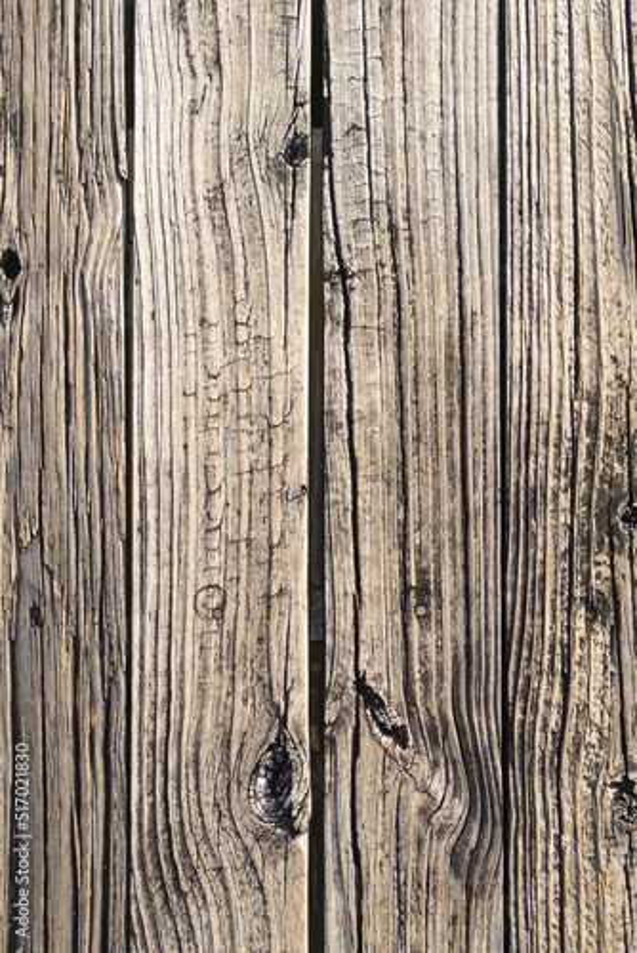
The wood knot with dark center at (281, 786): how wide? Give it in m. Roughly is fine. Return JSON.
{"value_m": 0.05}
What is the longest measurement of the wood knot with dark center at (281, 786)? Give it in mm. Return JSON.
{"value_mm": 88}
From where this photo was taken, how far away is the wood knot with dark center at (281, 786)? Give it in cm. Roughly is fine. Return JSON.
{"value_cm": 81}
